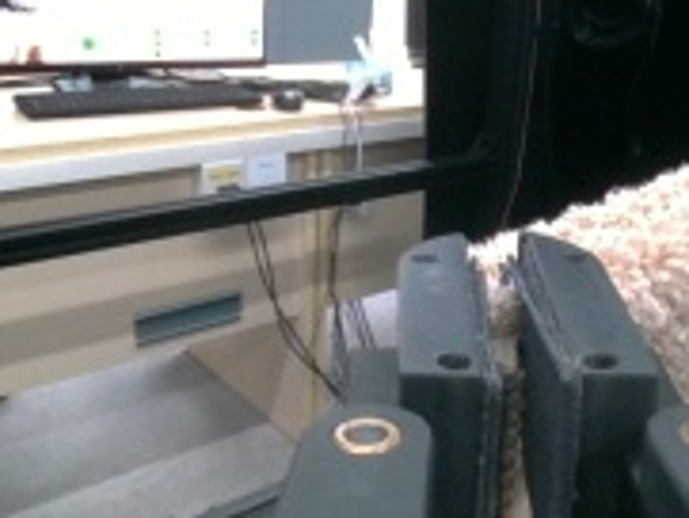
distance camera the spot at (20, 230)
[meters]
0.99 m
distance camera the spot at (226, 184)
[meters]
1.46 m
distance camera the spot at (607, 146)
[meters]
1.43 m
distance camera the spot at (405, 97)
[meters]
1.72 m
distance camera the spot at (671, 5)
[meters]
1.29 m
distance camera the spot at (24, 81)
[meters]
1.62 m
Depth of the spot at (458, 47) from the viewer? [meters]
1.34 m
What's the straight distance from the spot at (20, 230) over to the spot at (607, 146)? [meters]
0.96 m
